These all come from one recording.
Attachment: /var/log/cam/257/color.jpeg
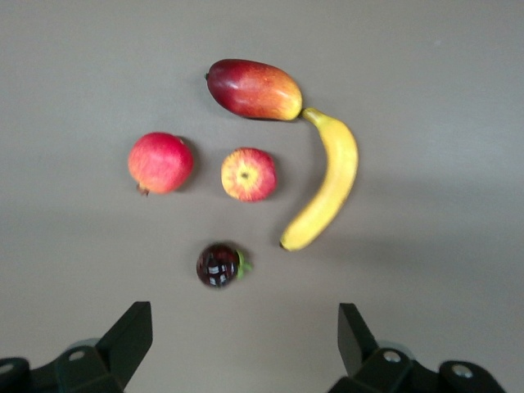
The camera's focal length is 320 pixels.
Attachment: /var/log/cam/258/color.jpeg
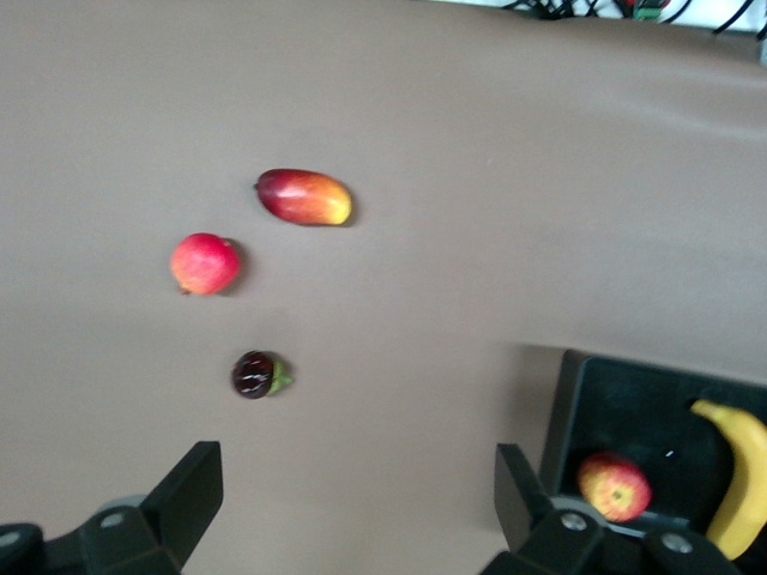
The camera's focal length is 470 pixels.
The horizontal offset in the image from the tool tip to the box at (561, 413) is 211 millimeters to the right.
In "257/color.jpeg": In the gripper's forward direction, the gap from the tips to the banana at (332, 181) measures 245 millimeters.
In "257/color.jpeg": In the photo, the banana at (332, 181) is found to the right of the gripper.
